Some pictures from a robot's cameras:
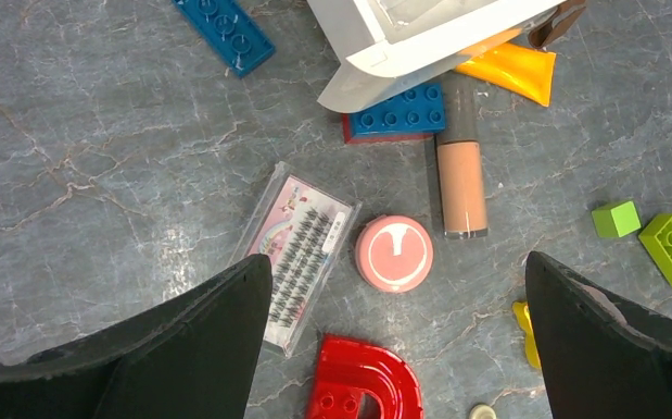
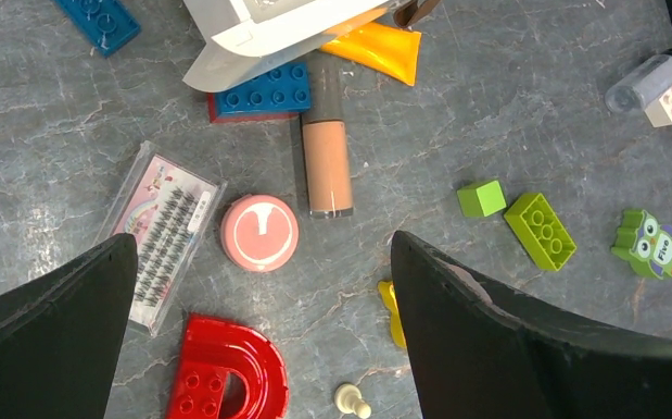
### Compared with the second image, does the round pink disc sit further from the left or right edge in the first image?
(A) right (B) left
(B)

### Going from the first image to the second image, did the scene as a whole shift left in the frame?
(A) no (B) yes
(B)

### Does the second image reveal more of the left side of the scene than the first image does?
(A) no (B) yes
(A)

